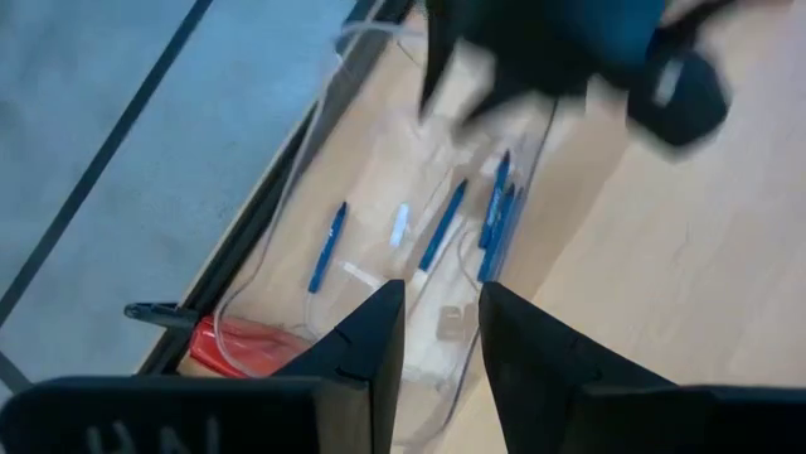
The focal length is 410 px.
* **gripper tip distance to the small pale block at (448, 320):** 24.5 centimeters
